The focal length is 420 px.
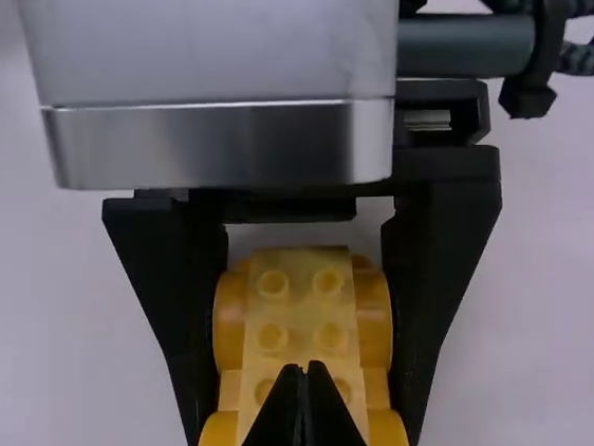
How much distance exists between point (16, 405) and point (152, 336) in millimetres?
50

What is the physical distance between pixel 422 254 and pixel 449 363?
6.2 cm

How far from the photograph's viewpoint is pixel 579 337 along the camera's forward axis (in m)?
0.147

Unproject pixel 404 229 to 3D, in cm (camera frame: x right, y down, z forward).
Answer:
(3.1, 0.2, 12.0)

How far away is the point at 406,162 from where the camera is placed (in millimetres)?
100

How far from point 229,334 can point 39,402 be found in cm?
7.9

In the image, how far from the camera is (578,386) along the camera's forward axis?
0.137 meters

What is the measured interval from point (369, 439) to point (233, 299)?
0.177 feet

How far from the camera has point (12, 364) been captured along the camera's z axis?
0.153 meters

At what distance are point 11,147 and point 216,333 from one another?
183 mm

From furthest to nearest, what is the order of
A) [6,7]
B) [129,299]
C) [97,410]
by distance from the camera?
[6,7] > [129,299] > [97,410]

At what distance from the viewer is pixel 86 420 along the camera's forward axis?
0.139 m

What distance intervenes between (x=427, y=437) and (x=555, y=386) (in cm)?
4.9

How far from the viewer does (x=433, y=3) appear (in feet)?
0.956

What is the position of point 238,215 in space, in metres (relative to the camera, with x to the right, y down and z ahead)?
(-0.021, -0.003, 0.149)

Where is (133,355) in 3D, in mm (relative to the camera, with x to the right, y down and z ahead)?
(-61, 49, 152)

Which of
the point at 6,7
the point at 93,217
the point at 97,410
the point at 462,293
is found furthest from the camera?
the point at 6,7

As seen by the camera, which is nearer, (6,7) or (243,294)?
(243,294)

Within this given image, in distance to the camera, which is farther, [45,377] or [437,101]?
[45,377]

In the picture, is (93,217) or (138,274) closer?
(138,274)

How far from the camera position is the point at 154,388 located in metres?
0.145

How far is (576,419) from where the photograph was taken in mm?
131

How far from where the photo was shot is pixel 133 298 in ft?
0.548
